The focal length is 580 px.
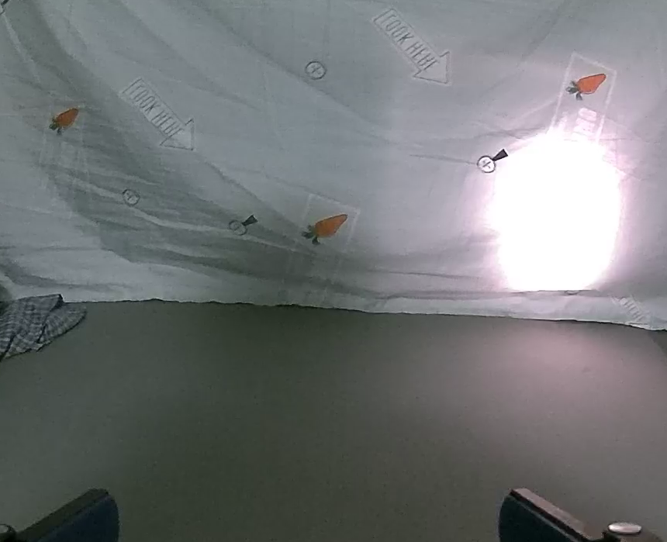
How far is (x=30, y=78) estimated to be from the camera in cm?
83.9

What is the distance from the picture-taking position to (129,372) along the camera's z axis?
2.374 feet

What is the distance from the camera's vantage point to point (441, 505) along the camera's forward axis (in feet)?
1.673

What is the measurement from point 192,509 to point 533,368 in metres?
0.512

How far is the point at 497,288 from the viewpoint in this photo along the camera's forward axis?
921mm

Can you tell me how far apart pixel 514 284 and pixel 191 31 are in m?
0.646

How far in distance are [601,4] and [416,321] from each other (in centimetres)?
60.1

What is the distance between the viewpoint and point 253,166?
2.847 ft

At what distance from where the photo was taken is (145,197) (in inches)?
35.22

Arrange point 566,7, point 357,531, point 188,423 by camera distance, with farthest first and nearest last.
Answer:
point 566,7
point 188,423
point 357,531

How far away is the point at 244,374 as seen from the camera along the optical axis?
2.417 feet

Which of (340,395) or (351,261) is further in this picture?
(351,261)

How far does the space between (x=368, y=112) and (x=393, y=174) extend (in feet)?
0.330

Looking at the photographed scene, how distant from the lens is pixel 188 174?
2.876ft

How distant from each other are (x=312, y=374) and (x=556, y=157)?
0.497 metres

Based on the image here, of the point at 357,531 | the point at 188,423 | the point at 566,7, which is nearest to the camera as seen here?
the point at 357,531

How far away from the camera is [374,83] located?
829 millimetres

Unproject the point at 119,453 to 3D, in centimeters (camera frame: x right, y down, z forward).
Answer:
(-22.7, 19.0, 56.3)

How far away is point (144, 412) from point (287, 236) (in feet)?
1.204

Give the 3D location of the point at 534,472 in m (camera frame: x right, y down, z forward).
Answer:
(0.215, 0.206, 0.559)

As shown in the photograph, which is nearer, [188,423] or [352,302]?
[188,423]

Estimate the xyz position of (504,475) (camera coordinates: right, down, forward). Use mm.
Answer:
(179, 206, 553)
